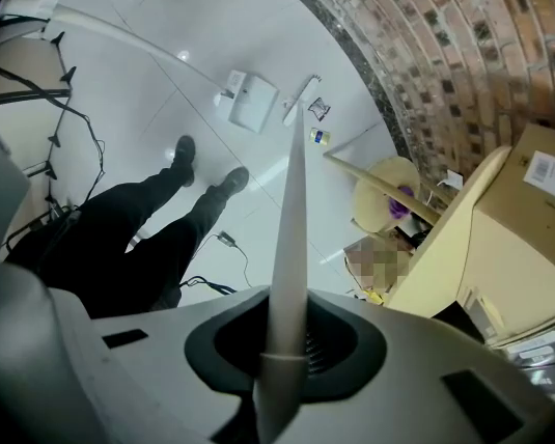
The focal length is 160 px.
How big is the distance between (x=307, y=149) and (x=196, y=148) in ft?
1.955

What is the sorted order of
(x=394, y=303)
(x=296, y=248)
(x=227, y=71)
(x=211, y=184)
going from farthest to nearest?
(x=211, y=184)
(x=227, y=71)
(x=394, y=303)
(x=296, y=248)

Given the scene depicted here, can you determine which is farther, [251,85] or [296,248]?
[251,85]

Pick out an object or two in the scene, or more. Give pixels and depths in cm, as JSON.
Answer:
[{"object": "trash", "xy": [320, 108], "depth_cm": 63.6}, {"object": "broom handle", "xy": [292, 221], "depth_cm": 10.7}]

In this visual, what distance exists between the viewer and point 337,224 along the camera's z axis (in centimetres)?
99.6

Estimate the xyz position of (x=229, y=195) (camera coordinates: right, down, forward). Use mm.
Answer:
(-258, -139, 819)

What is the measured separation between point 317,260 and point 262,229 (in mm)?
495

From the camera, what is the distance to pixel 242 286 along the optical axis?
1.311 meters

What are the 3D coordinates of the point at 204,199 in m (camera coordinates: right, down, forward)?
(-0.346, -0.101, 0.706)

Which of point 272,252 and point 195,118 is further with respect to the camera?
point 272,252

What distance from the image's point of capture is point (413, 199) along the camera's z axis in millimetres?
350

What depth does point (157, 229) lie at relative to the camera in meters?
1.010

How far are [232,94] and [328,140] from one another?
53.6cm

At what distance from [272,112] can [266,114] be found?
1.27 inches

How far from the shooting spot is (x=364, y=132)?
0.688 meters

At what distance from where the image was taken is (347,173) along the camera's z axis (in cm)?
81.7

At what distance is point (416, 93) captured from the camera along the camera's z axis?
0.351m

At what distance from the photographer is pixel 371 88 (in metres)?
0.536
